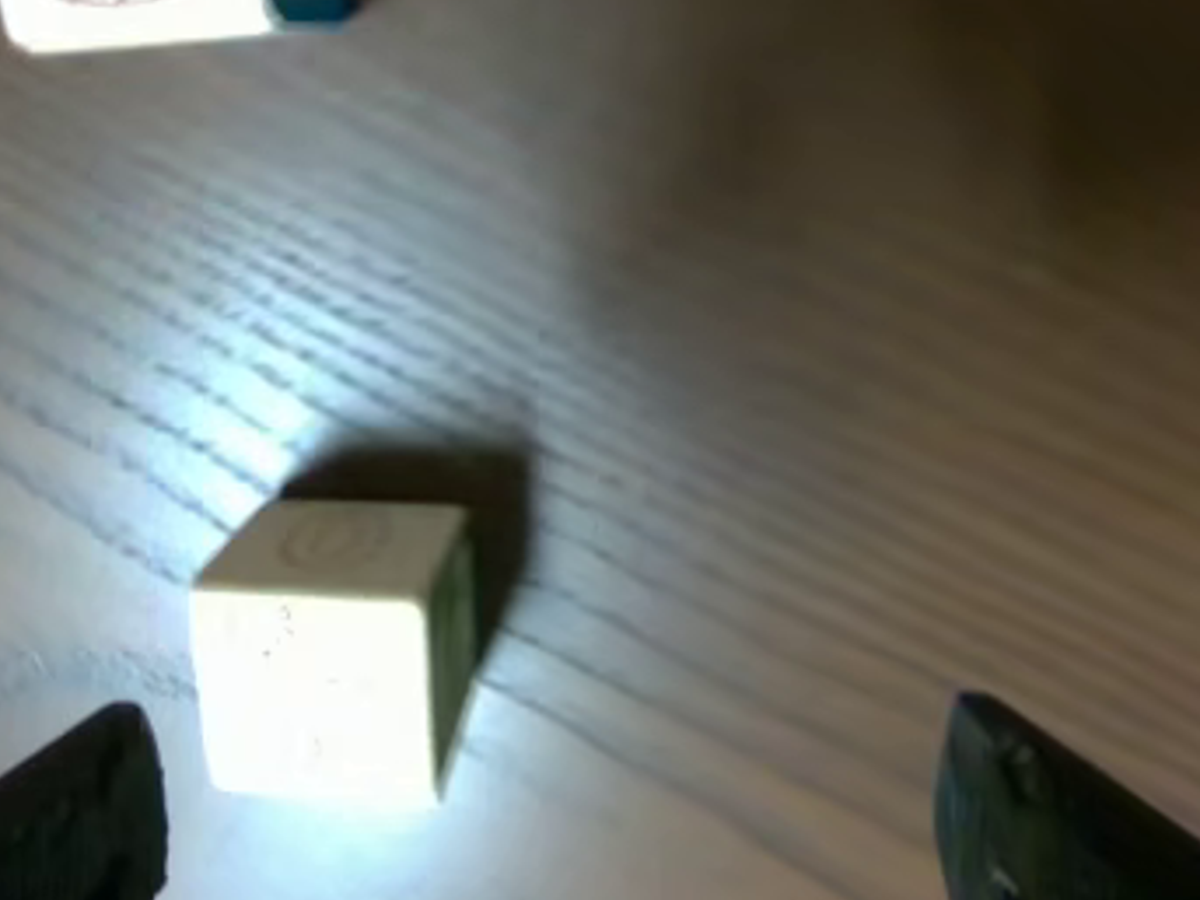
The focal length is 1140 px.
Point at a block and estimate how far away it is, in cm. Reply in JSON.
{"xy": [334, 600], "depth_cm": 13.8}
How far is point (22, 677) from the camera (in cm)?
18.4
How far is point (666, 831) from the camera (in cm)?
17.5
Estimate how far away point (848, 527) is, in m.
0.157
